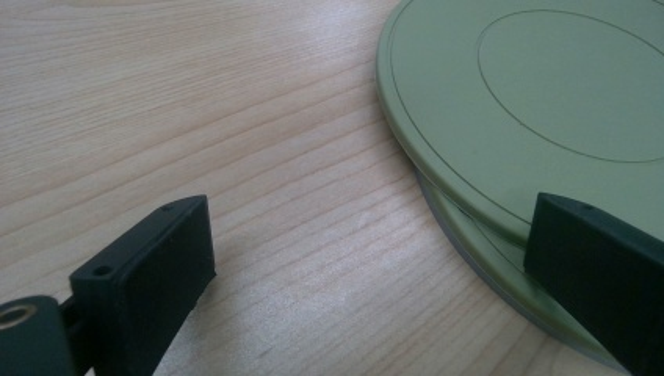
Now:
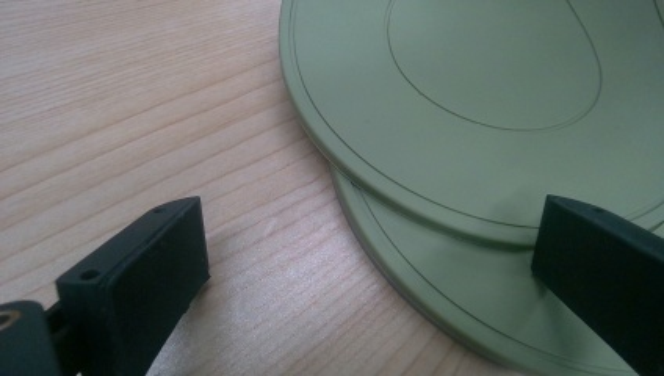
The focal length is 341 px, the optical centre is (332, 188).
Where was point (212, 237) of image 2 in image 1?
[309, 227]
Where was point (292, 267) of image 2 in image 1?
[386, 257]
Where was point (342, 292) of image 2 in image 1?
[435, 282]
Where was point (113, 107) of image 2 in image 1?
[211, 107]
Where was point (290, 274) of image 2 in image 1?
[385, 264]
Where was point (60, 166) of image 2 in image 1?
[168, 158]
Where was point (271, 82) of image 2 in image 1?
[353, 87]
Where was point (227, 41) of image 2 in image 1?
[310, 50]
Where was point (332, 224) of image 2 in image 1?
[421, 219]
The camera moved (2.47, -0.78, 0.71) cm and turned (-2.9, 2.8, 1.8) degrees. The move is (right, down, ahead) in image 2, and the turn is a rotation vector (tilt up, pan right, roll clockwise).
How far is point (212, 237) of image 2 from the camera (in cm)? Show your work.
Same point in image 1: (309, 227)
Lens distortion: small
Without the rotation = (309, 227) rotated by (2.9, -2.8, -1.8) degrees = (293, 211)
Disparity in x = 293 − 212 = 81 px
Pixels from centre = 293 − 332 = -39 px
Depth = (focal length × move right − pixels from centre × move ahead) ÷ disparity = (341 × 2.47 − (-39) × 0.71) ÷ 81 = (842.27 − (-27.69)) ÷ 81 = 869.96 ÷ 81 = 10.7 cm
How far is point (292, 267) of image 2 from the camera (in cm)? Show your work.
Same point in image 1: (386, 257)
Lens distortion: small
Without the rotation = (386, 257) rotated by (2.9, -2.8, -1.8) degrees = (370, 237)
Disparity in x = 370 − 292 = 78 px
Pixels from centre = 370 − 332 = 38 px
Depth = (focal length × move right − pixels from centre × move ahead) ÷ disparity = (341 × 2.47 − 38 × 0.71) ÷ 78 = (842.27 − 26.98) ÷ 78 = 815.29 ÷ 78 = 10.5 cm
